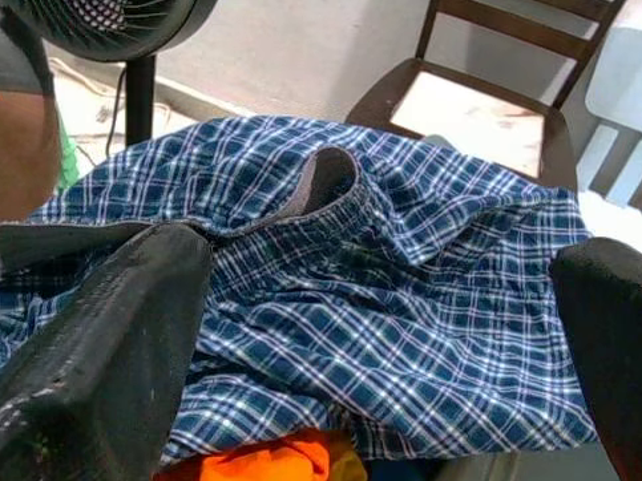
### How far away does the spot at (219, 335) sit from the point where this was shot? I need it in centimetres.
approximately 30.4 cm

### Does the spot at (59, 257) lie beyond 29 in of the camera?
no

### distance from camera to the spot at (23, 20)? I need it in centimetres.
approximately 62.2 cm

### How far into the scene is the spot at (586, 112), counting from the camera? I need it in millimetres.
approximately 1146 mm

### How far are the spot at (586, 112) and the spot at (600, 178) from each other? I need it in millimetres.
approximately 156 mm

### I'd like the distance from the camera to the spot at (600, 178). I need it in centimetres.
approximately 119.3 cm

